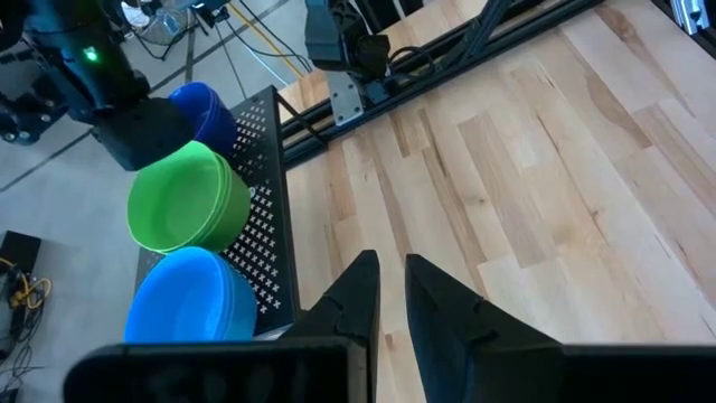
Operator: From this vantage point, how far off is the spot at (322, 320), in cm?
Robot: 6.6 cm
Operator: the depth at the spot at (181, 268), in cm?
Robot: 35.1 cm
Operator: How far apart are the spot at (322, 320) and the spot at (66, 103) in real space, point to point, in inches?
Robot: 13.0 in
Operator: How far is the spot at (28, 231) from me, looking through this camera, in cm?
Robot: 296.0 cm
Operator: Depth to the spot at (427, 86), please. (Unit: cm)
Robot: 55.0 cm
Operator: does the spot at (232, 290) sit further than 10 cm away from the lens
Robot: yep
